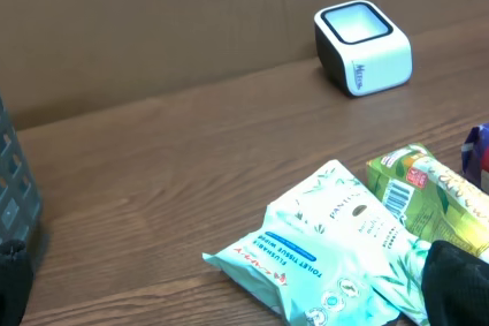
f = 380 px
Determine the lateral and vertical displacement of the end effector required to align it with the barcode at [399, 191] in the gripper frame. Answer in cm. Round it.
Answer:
14 centimeters to the right, 10 centimeters down
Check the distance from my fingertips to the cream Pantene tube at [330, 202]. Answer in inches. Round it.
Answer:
9 inches
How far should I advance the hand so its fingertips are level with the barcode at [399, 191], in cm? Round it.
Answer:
17 centimeters
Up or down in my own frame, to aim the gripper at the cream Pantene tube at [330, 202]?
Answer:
Down
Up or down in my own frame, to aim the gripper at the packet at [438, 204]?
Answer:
Down
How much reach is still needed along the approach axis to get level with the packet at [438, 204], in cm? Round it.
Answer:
14 centimeters
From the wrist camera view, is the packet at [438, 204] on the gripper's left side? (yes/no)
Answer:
No
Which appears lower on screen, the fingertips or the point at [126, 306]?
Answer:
The point at [126, 306]
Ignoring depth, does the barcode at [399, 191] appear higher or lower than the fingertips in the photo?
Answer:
Higher
